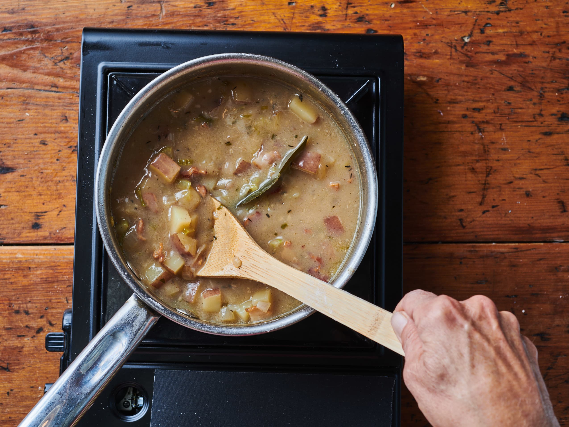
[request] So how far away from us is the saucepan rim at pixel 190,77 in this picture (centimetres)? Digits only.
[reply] 48.6
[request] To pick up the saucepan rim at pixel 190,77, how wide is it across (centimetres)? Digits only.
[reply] 20.6
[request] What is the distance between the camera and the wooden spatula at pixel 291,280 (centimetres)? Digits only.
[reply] 45.6
